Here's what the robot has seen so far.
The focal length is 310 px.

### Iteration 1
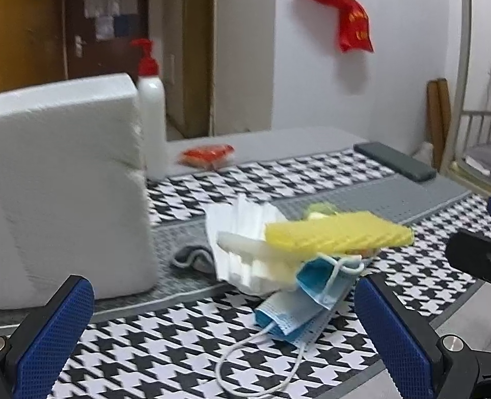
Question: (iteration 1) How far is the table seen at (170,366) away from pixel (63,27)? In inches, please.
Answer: 153.5 inches


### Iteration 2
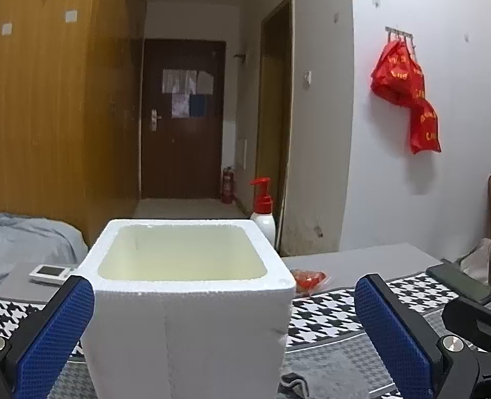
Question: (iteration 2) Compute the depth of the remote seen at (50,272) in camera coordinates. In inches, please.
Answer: 18.7 inches

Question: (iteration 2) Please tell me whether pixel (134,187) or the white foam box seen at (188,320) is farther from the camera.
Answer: pixel (134,187)

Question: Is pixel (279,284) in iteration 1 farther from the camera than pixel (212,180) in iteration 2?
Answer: no

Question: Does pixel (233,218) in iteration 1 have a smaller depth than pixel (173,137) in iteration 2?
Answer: yes

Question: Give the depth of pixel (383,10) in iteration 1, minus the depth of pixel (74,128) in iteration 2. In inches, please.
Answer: 10.1 inches

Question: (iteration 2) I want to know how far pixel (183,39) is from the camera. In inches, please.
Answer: 137.6 inches

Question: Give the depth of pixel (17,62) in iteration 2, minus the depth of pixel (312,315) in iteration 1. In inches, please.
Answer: 34.0 inches

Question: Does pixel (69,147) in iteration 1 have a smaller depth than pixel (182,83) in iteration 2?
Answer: yes

